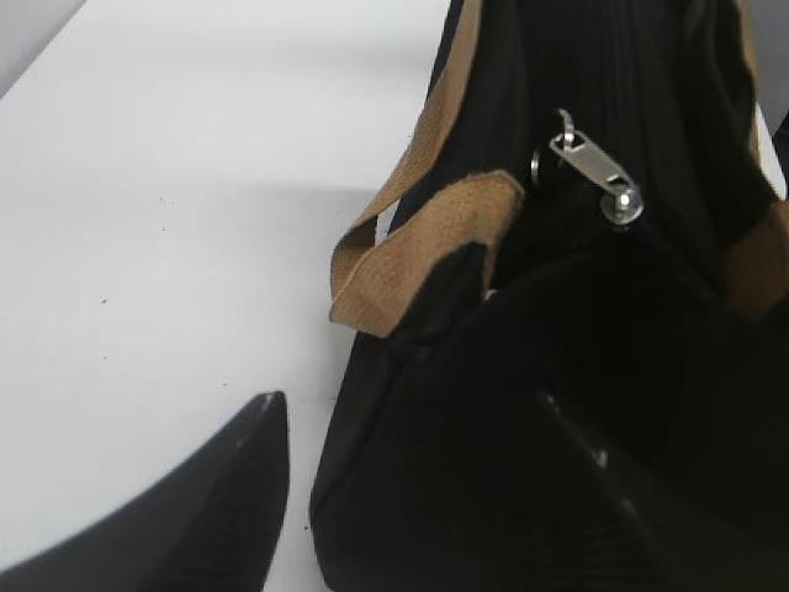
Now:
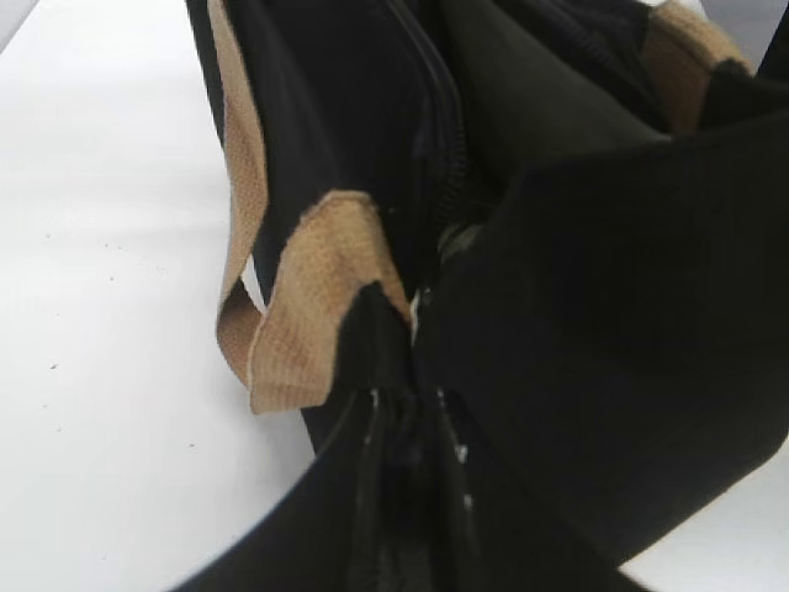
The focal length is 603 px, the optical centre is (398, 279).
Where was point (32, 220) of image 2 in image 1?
[107, 174]
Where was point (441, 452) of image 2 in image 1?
on the gripper
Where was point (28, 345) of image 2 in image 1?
[97, 282]
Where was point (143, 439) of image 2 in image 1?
[193, 375]
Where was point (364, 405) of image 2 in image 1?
on the gripper
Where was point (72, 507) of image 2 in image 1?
[126, 424]
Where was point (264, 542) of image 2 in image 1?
on the gripper
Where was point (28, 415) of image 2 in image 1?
[93, 341]
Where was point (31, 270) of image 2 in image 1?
[103, 218]
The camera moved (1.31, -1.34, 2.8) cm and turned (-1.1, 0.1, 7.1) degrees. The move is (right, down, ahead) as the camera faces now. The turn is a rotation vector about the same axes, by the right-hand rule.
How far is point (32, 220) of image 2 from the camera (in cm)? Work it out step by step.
In image 1: (107, 174)
Lens distortion: small
Without the rotation = (107, 174) rotated by (1.1, -0.1, -7.1) degrees = (93, 199)
Shift in x = 93 - 32 = 61 px
Pixels from centre = 93 - 398 = -305 px
Depth = (focal length * move right - pixels from centre * move ahead) / shift = (603 * 1.31 - (-305) * 2.8) / 61 = (789.93 - (-854)) / 61 = 1643.93 / 61 = 26.9 cm
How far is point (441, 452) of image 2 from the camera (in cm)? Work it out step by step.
In image 1: it moves with the camera, so can't triangulate
Depth ≈ 9.3 cm
